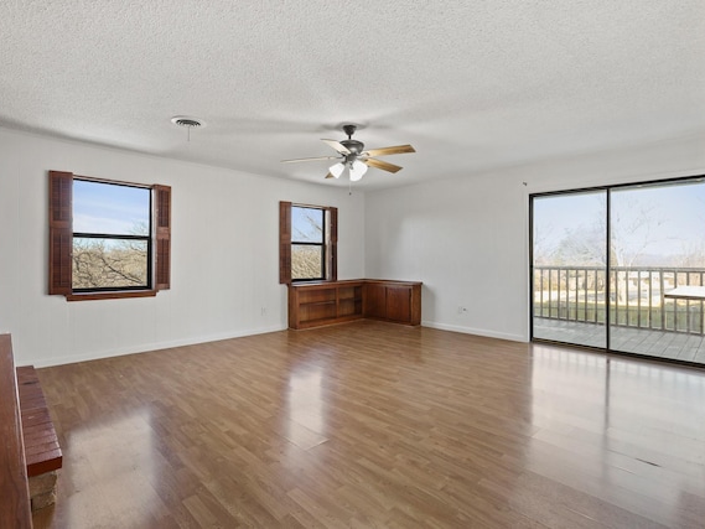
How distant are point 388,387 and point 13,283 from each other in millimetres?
3967

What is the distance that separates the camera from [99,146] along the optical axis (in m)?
4.51

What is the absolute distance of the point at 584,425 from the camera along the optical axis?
2.94 m

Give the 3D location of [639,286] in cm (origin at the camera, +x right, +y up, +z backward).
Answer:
(350, -27, -500)

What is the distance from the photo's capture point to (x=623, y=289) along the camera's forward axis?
16.6ft

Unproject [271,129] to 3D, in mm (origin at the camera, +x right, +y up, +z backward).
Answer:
(-796, 1330, -3911)

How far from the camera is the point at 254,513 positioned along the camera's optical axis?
1.90 meters

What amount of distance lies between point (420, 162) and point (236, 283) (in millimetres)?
3135

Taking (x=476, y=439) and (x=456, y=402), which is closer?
(x=476, y=439)

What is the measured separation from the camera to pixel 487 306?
6.06 meters

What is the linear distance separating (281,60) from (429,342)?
4153 millimetres

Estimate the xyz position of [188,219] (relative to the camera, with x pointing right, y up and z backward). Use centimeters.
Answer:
(-221, 60, -532)

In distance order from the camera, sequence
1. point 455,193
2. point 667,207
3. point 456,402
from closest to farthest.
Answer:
point 456,402 < point 667,207 < point 455,193

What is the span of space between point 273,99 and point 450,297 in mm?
4434

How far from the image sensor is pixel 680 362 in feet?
14.9

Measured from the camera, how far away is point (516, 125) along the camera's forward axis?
12.8 feet

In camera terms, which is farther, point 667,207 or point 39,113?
point 667,207

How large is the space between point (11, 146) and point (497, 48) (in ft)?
15.2

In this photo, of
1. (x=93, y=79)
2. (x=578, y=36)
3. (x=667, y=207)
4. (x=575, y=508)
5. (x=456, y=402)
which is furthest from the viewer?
(x=667, y=207)

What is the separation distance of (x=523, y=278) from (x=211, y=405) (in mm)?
4394

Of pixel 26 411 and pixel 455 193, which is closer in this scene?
pixel 26 411

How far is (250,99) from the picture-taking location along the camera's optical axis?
3183 mm

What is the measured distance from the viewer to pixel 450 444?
2605 mm
